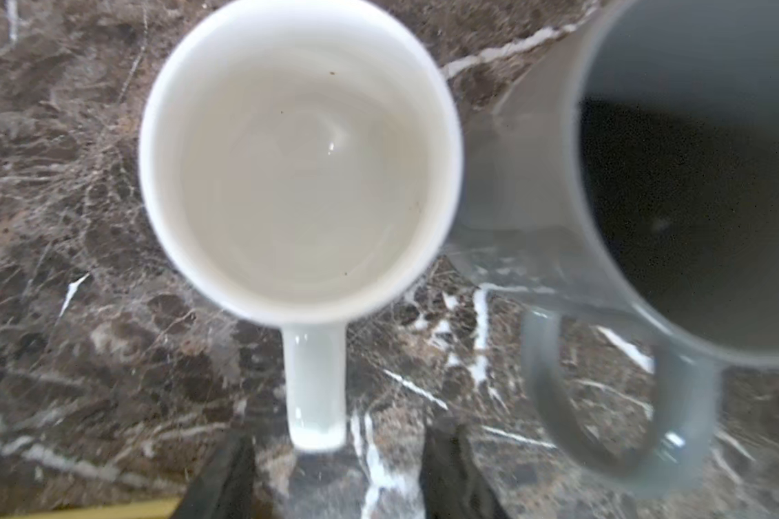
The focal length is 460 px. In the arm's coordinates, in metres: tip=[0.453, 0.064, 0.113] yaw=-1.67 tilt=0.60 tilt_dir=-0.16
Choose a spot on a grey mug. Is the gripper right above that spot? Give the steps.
Grey mug: pixel (737, 155)
Spot straight below the gripper: (328, 411)
Offset right in the image ≈ 0.117 m
Offset up in the image ≈ 0.064 m
Image right, in the arm's axes = (cos(yaw), sin(yaw)) = (cos(-1.67), sin(-1.67)) = (-0.099, -0.995)
Image up, in the arm's axes = (-sin(yaw), cos(yaw)) = (0.995, -0.099)
Move = offset right × image right + offset up × image up = 0.117 × (-0.099, -0.995) + 0.064 × (0.995, -0.099) = (0.052, -0.123) m
Goal = tip + move = (0.453, 0.064) + (0.052, -0.123) = (0.505, -0.059) m
Distance to move = √(0.052² + (-0.123)²) = 0.134 m
Lined up (within 0.02 m)? 0.134 ≥ 0.02, so no
